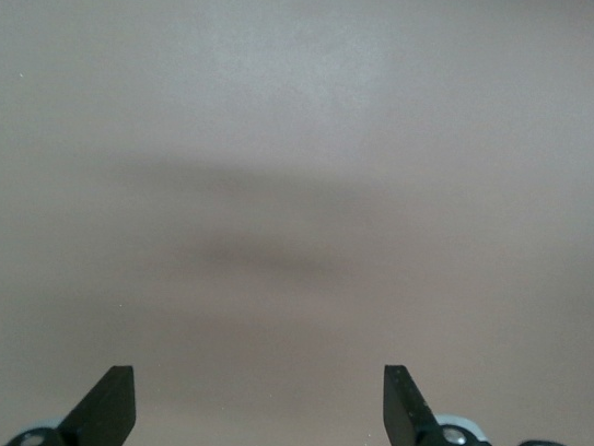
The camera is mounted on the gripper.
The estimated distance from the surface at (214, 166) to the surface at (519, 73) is 350 millimetres.
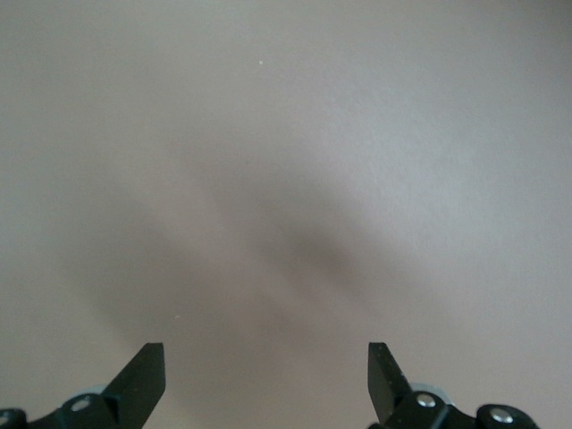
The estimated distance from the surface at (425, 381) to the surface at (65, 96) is 477 millimetres.
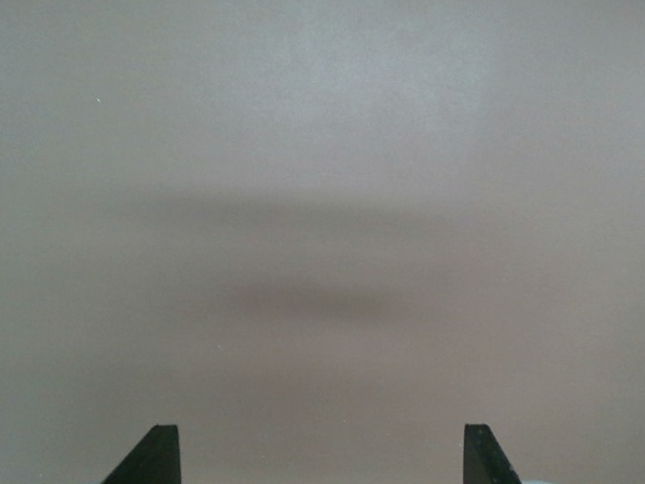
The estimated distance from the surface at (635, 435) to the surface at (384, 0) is 585 millimetres.
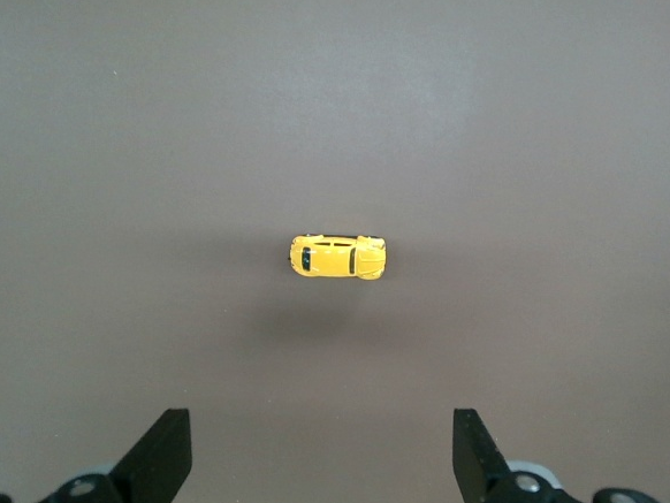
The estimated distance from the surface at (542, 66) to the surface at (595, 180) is 137 millimetres.
